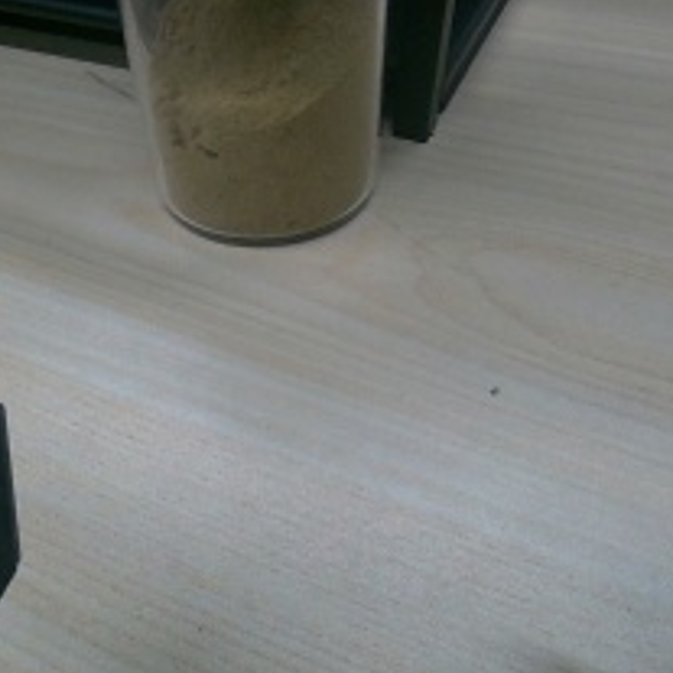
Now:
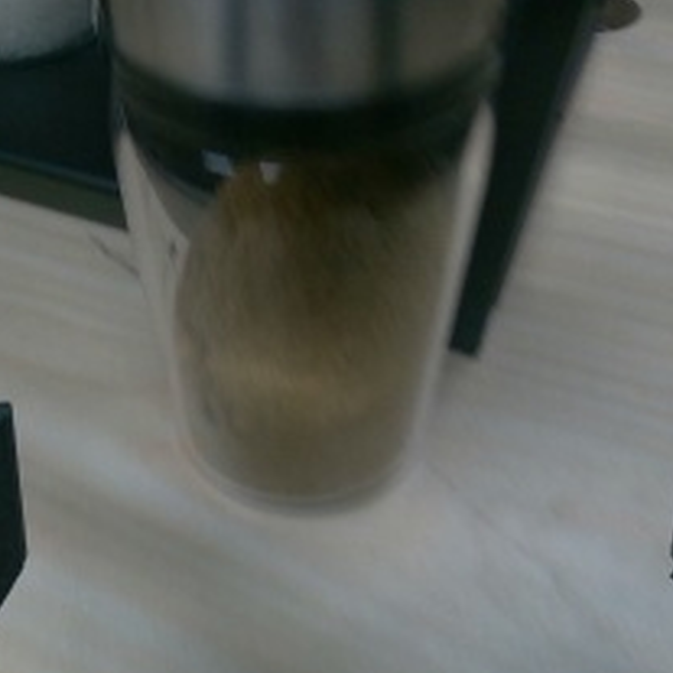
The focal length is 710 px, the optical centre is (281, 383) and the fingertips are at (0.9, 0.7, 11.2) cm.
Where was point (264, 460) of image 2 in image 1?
[227, 183]
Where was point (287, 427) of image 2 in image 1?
[244, 139]
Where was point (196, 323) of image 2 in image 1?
[170, 75]
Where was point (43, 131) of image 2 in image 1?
out of view
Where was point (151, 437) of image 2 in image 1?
[135, 202]
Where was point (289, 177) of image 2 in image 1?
out of view
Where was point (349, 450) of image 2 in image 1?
[300, 171]
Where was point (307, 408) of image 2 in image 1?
[259, 117]
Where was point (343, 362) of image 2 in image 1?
[290, 77]
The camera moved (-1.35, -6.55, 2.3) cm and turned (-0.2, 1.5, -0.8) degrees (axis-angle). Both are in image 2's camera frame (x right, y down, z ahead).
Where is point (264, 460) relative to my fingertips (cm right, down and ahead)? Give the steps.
Match in image 1: (227, 183)
Lens distortion: small
With the camera's turn undone = (227, 183) rotated by (0.2, -1.5, 0.8) degrees = (211, 179)
Disparity in y = 179 − 460 = -281 px
Pixels from centre = 179 − 383 = -204 px
Depth = (focal length × move down − pixels from centre × move ahead) ÷ disparity = (710 × (-6.55) − (-204) × 2.3) ÷ (-281) = (-4650.5 − (-469.2)) ÷ (-281) = -4181.3 ÷ (-281) = 14.9 cm
Right of the camera = (x − centre x) × depth ÷ focal length = (264 − 281) × 14.9 ÷ 710 = -0.4 cm
Down from the camera = (y − centre y) × depth ÷ focal length = (460 − 383) × 14.9 ÷ 710 = 1.6 cm
From the fingertips = (right, down, depth) − fingertips = (-0.4, 1.6, 14.9) − (0.9, 0.7, 11.2) = (-1.3, 0.9, 3.7) cm
Would closing now pinch that exact spot? no
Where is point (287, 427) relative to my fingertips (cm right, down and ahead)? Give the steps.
Match in image 1: (244, 139)
Lens distortion: small
With the camera's turn undone = (244, 139) rotated by (0.2, -1.5, 0.8) degrees = (229, 135)
Disparity in y = 135 − 427 = -292 px
Pixels from centre = 135 − 383 = -248 px
Depth = (focal length × move down − pixels from centre × move ahead) ÷ disparity = (710 × (-6.55) − (-248) × 2.3) ÷ (-292) = (-4650.5 − (-570.4)) ÷ (-292) = -4080.1 ÷ (-292) = 14.0 cm
Right of the camera = (x − centre x) × depth ÷ focal length = (287 − 281) × 14.0 ÷ 710 = 0.1 cm
Down from the camera = (y − centre y) × depth ÷ focal length = (427 − 383) × 14.0 ÷ 710 = 0.9 cm
From the fingertips = (right, down, depth) − fingertips = (0.1, 0.9, 14.0) − (0.9, 0.7, 11.2) = (-0.8, 0.2, 2.8) cm
Would closing now pinch that exact spot? no
